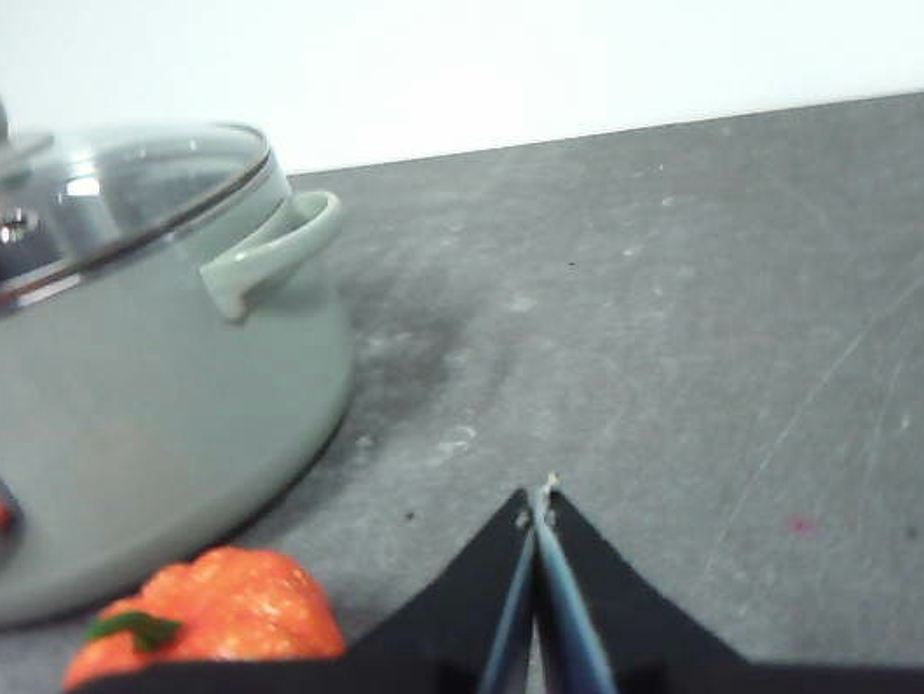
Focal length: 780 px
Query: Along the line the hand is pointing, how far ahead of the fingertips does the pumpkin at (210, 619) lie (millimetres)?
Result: 75 millimetres
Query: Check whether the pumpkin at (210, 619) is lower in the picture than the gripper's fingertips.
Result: yes
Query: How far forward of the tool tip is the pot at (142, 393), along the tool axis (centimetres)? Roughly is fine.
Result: 15 centimetres
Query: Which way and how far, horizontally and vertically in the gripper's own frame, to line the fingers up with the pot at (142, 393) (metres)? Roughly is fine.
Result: 0.14 metres left / 0.04 metres down
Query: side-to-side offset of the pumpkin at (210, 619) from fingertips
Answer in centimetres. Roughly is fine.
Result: 10 centimetres left
